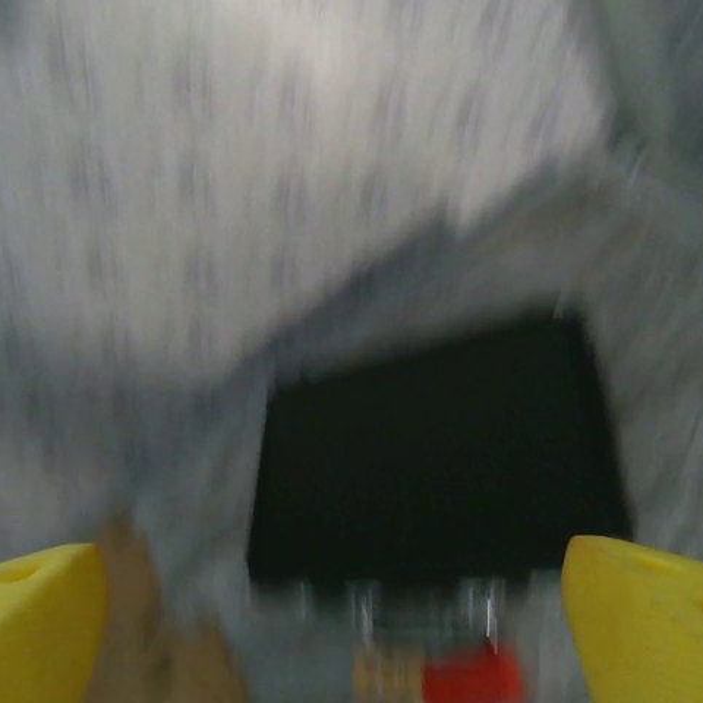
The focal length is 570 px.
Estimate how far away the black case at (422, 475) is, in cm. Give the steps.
Actual span ≈ 29.7 cm
Edge pixels: (250, 524), (611, 423)
Span in the image = √((611 − 250)² + (524 − 423)²) = 375 px
Depth = focal length × actual span / span in the image = 570 × 29.7 / 375 = 45.1 cm
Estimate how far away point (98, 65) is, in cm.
41.9
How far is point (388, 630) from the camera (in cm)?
44.4
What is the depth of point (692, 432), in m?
0.394
